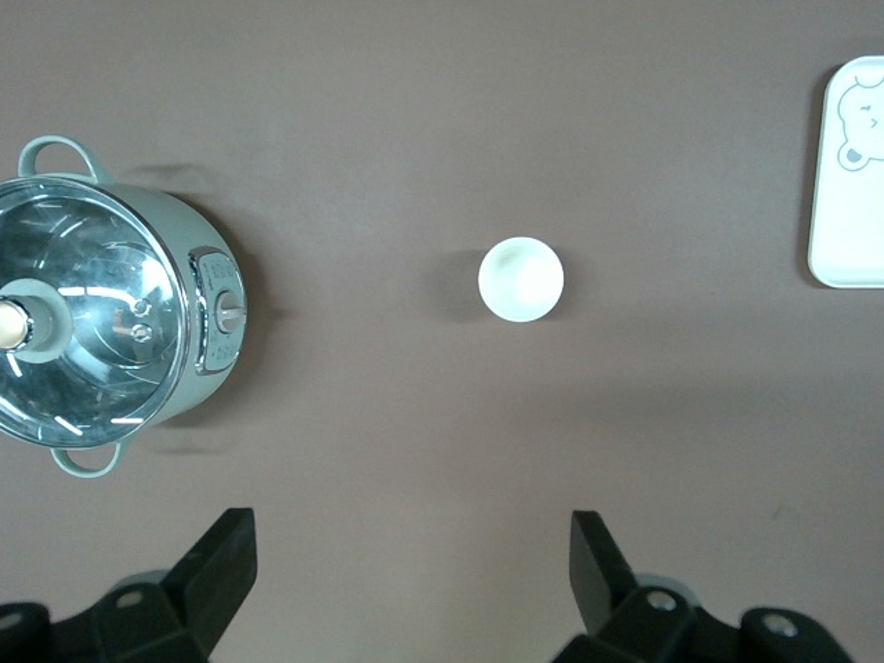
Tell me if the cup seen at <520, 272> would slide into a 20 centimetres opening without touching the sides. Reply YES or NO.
YES.

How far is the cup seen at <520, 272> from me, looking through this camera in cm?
51.9

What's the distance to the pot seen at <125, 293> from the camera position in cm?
50.0

